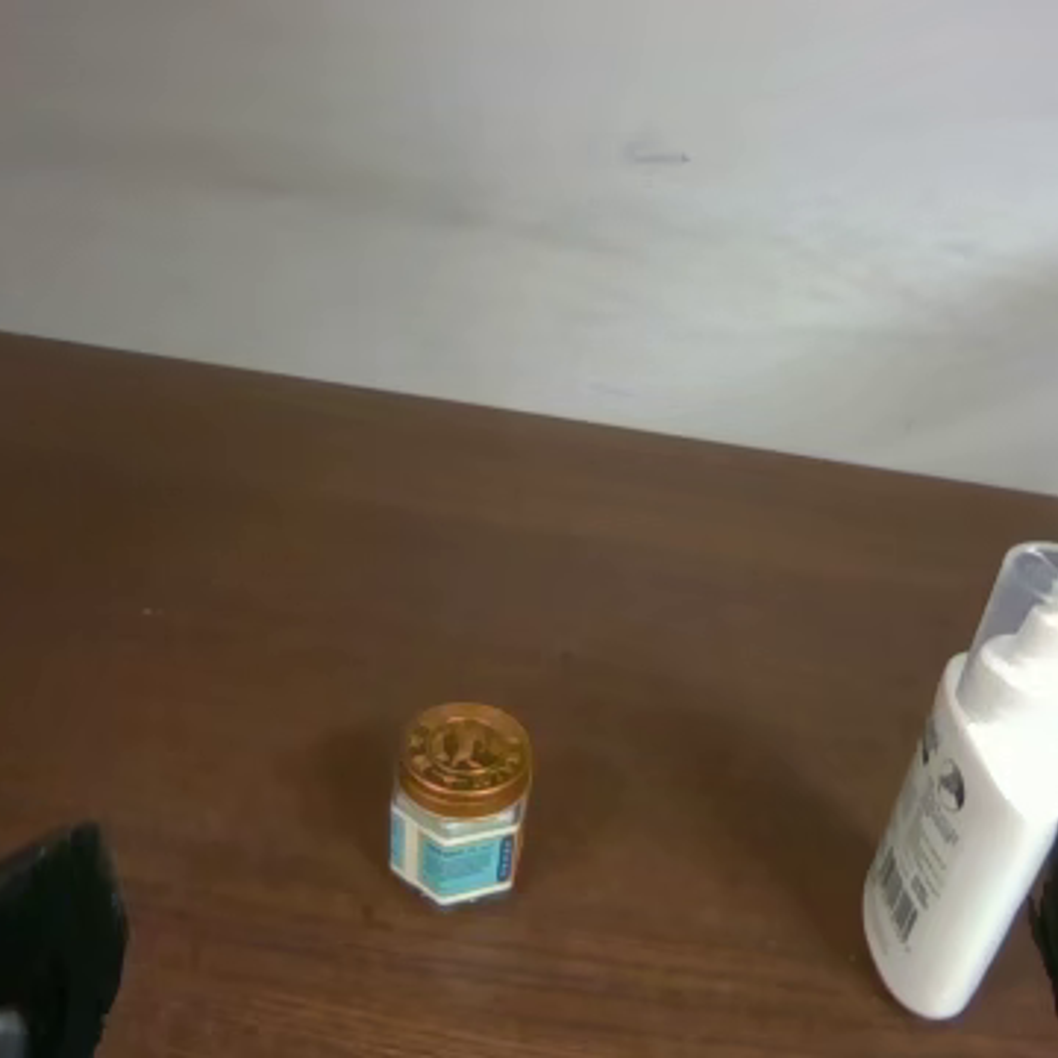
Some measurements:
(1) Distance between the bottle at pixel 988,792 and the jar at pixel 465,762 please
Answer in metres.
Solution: 0.140 metres.
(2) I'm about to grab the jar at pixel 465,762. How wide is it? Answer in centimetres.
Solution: 3.8 centimetres.
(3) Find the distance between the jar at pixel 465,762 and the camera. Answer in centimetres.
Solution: 27.6 centimetres.
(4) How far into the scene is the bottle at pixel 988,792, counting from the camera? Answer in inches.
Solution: 9.1 inches.
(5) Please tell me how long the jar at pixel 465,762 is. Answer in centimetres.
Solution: 6.0 centimetres.
